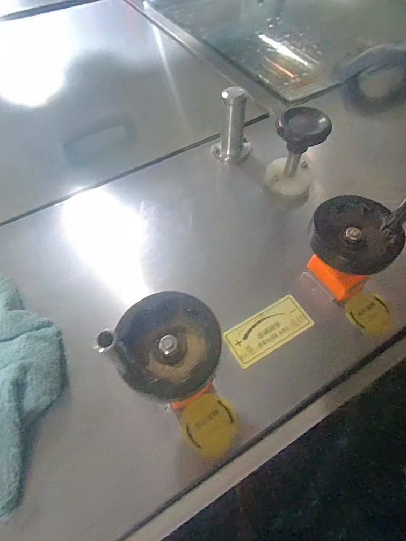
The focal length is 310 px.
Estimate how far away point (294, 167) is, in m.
0.443
